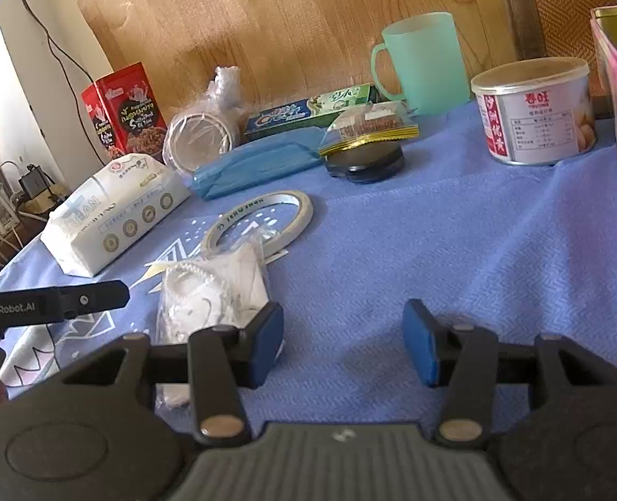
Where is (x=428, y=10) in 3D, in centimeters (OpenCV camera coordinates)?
(15.1, -30.7, 43.2)

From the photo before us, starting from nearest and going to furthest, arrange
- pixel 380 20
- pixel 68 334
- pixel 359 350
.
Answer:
pixel 359 350 → pixel 68 334 → pixel 380 20

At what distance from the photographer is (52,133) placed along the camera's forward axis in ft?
2.47

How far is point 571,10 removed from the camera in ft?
1.04

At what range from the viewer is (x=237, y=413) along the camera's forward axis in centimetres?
6.5

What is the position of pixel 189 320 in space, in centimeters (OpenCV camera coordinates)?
(-6.4, 3.8, 20.7)

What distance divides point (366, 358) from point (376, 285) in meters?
0.05

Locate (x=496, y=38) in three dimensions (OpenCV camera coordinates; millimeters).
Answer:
(231, -261, 409)

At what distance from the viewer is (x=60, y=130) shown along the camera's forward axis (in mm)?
770

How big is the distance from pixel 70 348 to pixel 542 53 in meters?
0.56

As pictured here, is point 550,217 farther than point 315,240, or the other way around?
point 315,240

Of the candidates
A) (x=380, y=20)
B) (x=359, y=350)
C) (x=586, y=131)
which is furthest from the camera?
(x=380, y=20)

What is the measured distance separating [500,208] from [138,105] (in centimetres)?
55.3

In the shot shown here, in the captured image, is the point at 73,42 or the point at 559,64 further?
the point at 73,42

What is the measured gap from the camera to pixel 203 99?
1.736 ft

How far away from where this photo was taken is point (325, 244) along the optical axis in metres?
0.25

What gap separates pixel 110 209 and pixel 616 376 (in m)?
0.42

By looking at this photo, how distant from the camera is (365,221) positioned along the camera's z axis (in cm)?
25.7

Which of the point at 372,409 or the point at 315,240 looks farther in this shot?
the point at 315,240

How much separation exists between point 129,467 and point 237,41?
0.65 meters

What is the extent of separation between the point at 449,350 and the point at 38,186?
93.1cm

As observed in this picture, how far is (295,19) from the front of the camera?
0.52 metres

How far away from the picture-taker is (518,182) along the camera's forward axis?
219 millimetres
